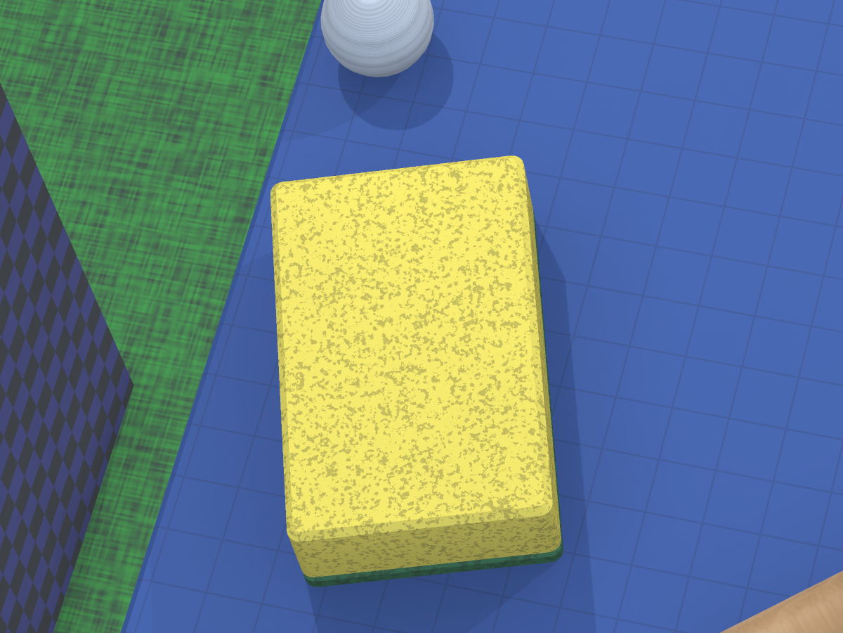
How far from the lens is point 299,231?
1.060 metres

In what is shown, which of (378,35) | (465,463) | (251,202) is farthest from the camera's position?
(251,202)

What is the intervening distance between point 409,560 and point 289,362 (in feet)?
0.210

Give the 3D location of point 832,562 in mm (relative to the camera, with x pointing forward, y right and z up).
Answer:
(1033, 112, -67)

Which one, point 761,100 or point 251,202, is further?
point 251,202

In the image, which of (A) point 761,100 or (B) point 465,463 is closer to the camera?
(B) point 465,463

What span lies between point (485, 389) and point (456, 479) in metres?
0.027

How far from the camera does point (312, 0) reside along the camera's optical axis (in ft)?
6.109

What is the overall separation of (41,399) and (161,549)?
59.8 centimetres

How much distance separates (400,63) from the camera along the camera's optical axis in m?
1.102

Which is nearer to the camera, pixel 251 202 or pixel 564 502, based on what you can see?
pixel 564 502

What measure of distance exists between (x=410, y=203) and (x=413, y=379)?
0.055 m

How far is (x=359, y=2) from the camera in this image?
1094 mm

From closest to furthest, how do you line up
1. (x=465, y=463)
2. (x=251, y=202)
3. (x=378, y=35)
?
1. (x=465, y=463)
2. (x=378, y=35)
3. (x=251, y=202)

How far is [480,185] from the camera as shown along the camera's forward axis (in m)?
1.060

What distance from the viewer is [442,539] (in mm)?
1024

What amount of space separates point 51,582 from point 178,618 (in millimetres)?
669

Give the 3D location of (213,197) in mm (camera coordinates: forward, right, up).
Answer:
(1818, -100, 57)

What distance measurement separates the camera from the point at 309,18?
6.094 ft

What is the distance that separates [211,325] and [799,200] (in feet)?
2.408

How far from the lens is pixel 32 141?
1.845 meters

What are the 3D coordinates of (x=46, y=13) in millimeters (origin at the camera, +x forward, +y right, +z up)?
(1878, -187, 150)

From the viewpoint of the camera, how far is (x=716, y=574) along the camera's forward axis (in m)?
1.036
